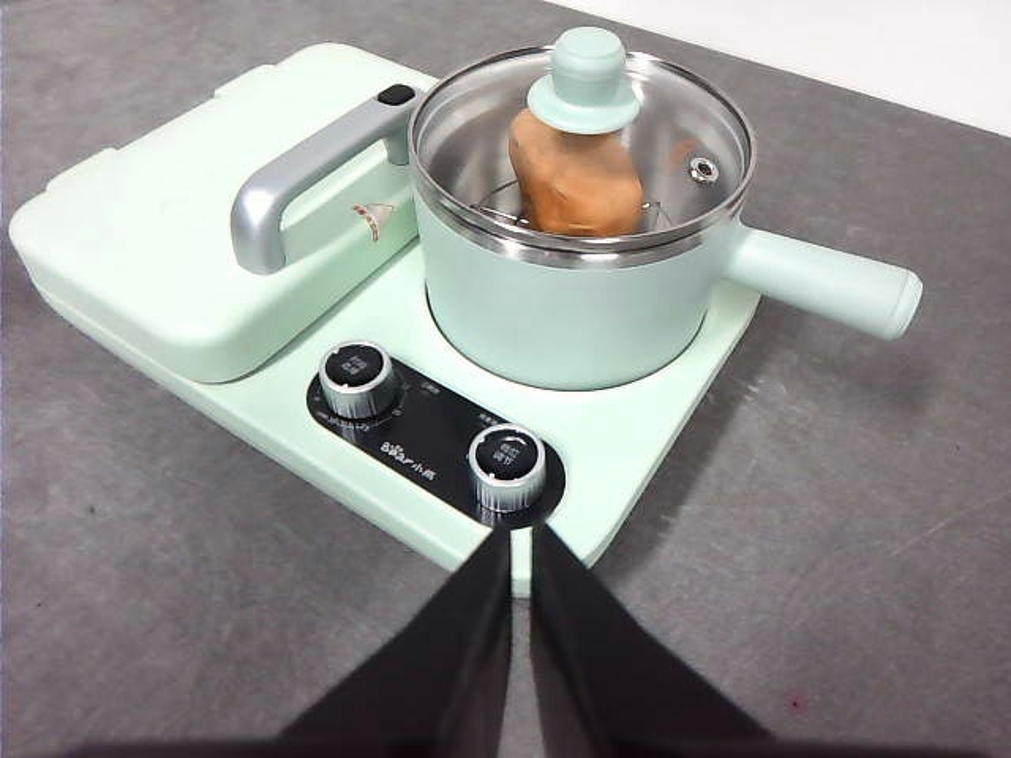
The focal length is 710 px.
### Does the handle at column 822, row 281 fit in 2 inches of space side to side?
Yes.

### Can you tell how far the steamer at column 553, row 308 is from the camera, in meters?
Approximately 0.306 meters.

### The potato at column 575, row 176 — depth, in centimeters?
Approximately 32.7 centimeters.

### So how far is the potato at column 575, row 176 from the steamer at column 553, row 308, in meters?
Approximately 0.067 meters.

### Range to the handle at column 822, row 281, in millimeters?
Approximately 315 millimeters.

